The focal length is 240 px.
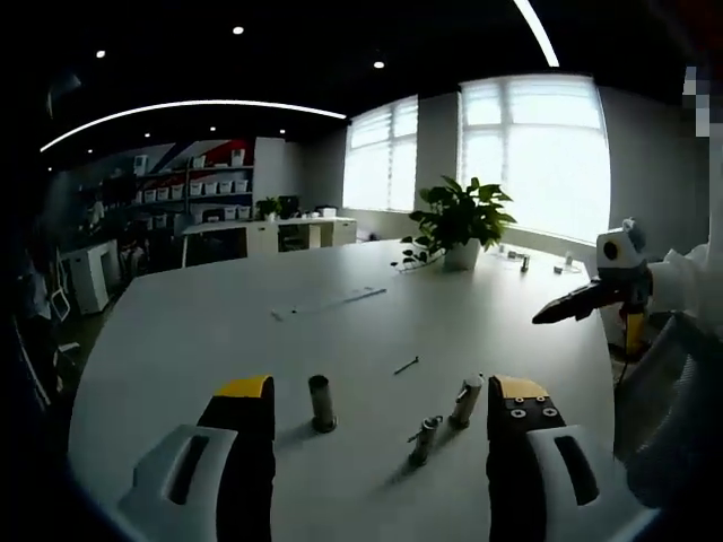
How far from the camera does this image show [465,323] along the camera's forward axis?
0.457m

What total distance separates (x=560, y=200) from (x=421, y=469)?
8.463ft

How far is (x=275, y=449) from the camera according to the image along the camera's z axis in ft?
0.557

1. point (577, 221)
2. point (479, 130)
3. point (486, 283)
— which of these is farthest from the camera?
point (479, 130)

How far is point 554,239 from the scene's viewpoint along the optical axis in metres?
1.845

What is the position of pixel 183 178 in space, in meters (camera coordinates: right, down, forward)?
(-4.099, -2.055, 3.534)

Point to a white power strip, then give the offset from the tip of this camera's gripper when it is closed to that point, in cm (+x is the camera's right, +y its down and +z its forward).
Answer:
(334, 302), offset (-9.6, 0.2, 41.9)

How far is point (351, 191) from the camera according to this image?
4176 millimetres

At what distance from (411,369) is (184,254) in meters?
3.009

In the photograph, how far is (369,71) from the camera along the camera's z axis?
251.8cm

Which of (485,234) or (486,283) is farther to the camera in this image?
(485,234)

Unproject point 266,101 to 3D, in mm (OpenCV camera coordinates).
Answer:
(-1861, -2955, 2921)

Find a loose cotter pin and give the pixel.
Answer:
(406,364)

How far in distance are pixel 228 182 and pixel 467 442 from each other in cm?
550.2

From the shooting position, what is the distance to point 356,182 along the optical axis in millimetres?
4064

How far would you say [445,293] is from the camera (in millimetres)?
628

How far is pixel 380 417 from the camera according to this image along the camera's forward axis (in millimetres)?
231

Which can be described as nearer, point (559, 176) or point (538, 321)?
point (538, 321)

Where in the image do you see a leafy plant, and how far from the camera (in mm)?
(456, 220), 815 mm

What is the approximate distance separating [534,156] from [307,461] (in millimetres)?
2798
